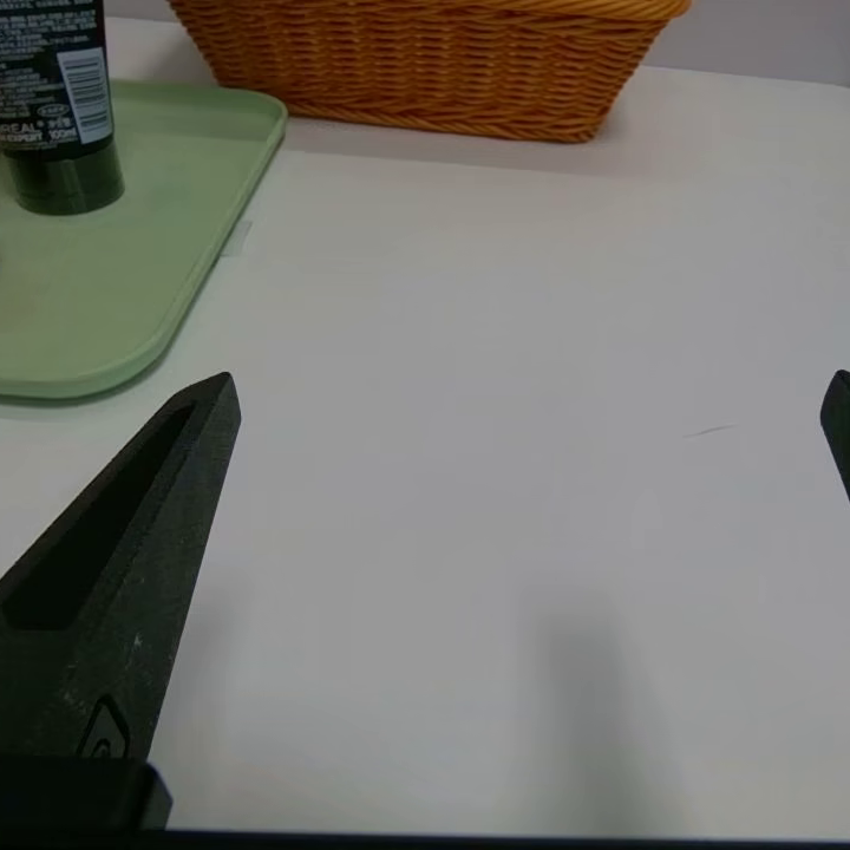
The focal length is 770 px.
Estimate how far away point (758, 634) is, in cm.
21.1
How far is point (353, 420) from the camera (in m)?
0.261
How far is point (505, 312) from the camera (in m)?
0.313
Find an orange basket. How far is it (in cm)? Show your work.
Location: (510, 69)
Edge pixels: (214, 70), (633, 70)
Apparent size = 633 - 214 = 419 px
True size ≈ 23.4 cm
Distance from the camera = focal length * true size / apparent size = 770 * 23.4 / 419 = 43.0 cm
